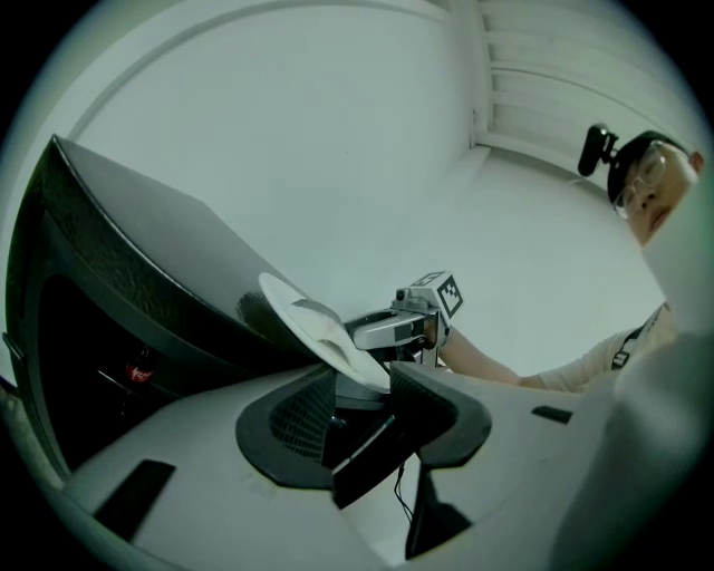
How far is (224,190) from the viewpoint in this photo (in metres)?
0.282

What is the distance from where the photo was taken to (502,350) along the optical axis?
482mm

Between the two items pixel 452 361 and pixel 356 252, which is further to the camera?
pixel 356 252

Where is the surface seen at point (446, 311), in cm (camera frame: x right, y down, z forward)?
(12.5, 4.2, 23.2)

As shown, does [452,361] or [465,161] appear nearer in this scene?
[452,361]

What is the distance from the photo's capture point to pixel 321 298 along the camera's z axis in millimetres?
623

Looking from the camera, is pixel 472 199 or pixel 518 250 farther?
pixel 472 199

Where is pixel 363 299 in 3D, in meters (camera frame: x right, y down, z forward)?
(0.004, 0.072, 0.749)

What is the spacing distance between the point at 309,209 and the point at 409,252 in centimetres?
49.6

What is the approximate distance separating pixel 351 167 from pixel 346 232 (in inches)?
8.64

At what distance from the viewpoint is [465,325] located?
56.8cm

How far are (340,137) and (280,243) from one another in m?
0.366

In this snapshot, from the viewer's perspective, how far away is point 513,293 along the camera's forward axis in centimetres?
55.5

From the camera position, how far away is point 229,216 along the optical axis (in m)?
0.314

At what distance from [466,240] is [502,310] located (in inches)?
14.31

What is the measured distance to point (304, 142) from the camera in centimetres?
35.1

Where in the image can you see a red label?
(140,373)

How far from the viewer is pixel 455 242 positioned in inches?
28.78
